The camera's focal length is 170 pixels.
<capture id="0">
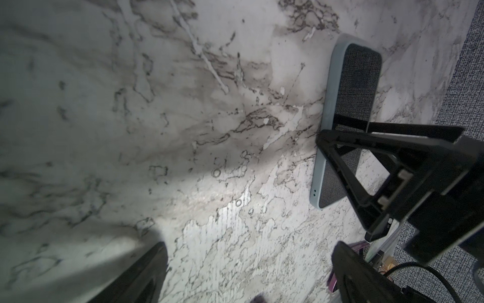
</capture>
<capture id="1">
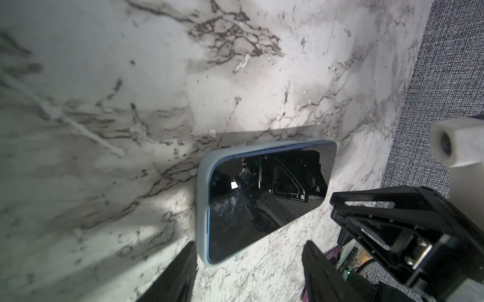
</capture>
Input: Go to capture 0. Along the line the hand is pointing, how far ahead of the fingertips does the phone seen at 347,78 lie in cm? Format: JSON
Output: {"answer_cm": 9.6}
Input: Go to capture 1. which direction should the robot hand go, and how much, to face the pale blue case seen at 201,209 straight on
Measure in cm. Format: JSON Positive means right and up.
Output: {"right_cm": -2.6, "up_cm": 1.7}
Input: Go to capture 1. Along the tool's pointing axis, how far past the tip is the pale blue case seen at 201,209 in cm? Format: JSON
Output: {"answer_cm": 1.4}
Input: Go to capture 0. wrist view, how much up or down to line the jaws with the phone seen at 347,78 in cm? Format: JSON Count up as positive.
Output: {"up_cm": 7.7}
